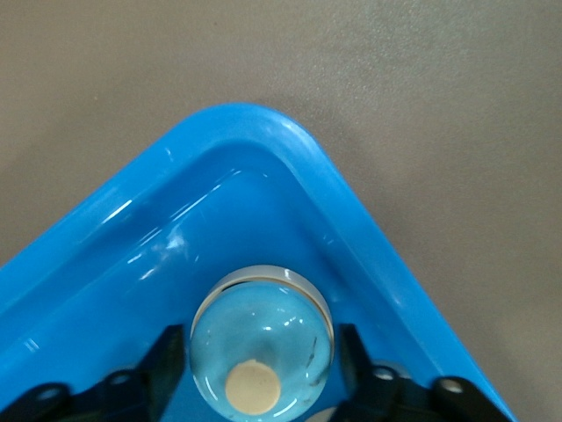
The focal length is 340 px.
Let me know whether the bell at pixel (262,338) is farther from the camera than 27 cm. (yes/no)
no

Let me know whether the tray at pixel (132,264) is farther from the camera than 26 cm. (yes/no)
no

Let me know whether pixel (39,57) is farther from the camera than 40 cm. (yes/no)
no

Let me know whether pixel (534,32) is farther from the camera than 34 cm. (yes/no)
no

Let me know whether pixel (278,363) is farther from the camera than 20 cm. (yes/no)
no

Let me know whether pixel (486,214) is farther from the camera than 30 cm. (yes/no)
no

